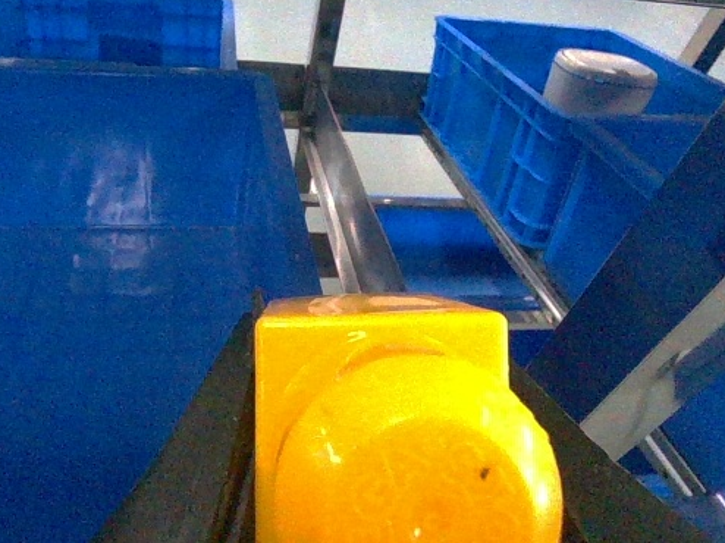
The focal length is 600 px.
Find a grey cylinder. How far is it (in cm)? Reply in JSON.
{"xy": [602, 81], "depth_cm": 82.5}
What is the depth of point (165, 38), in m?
0.931
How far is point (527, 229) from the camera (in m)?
0.676
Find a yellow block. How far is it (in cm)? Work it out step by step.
Position in the image: (389, 427)
Opposite edges: (256, 418), (534, 418)
Size in the image = 534 - 256 = 278 px
Physical size ≈ 3.0 cm
Depth = focal length * physical size / size in the image = 600 * 3.0 / 278 = 6.5 cm
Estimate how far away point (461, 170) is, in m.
0.863
